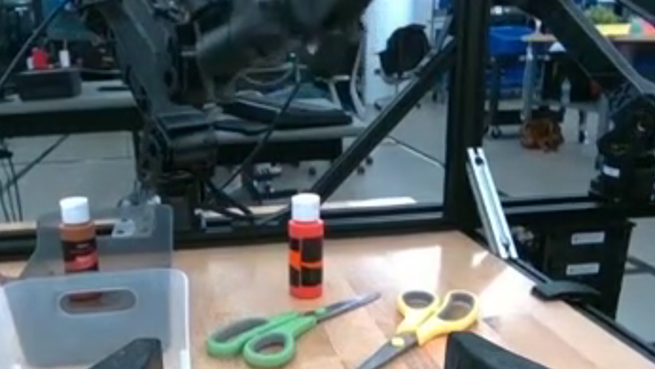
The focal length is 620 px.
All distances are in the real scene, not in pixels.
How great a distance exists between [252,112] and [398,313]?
80.4cm

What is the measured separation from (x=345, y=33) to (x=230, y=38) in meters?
0.11

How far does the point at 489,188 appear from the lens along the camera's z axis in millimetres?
771

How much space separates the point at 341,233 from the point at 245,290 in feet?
0.63

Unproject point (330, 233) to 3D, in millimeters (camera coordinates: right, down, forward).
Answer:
(1, 63, 779)

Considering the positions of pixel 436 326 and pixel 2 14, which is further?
pixel 2 14

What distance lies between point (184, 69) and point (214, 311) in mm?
265

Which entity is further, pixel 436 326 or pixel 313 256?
pixel 313 256

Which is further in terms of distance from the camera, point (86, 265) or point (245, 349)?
point (86, 265)

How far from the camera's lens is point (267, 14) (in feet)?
1.87

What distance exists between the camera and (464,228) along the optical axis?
80.5 cm

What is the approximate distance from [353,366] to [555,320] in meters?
0.20

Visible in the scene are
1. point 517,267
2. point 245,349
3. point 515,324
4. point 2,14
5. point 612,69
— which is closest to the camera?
point 245,349

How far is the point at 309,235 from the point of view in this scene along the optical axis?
586mm

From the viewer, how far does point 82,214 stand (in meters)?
0.57

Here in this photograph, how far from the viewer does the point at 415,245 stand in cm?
75.5

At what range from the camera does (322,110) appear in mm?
1278

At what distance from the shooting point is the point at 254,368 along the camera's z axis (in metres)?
0.47

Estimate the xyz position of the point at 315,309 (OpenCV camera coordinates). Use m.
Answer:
(-0.013, 0.119, 0.578)

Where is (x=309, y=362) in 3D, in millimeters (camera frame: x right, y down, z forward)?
(-15, 142, 480)

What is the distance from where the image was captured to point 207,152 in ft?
2.45

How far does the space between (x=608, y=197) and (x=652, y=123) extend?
105 mm

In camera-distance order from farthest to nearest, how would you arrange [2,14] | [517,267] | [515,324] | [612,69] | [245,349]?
[2,14] → [612,69] → [517,267] → [515,324] → [245,349]
